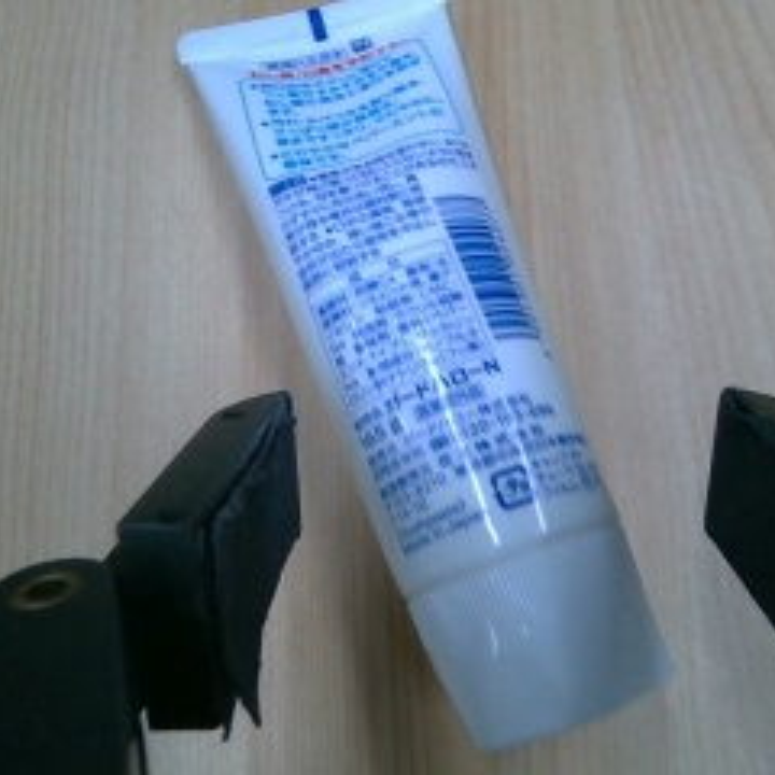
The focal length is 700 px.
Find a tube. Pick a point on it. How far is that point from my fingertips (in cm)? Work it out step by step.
Where the fingertips would meet: at (500, 428), depth: about 11.2 cm
Tube: at (424, 324), depth: about 11.9 cm
Ahead = object depth - fingertip depth = 11.9 - 11.2 = 0.7 cm
Right of the fingertips: about -1.2 cm
Down from the fingertips: about -1.7 cm
Distance = sqrt(ahead^2 + right^2 + down^2) = sqrt(0.7^2 + (-1.2)^2 + (-1.7)^2) = 2.2 cm
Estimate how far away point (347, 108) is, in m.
0.149
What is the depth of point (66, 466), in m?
0.140
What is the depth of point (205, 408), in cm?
14.4
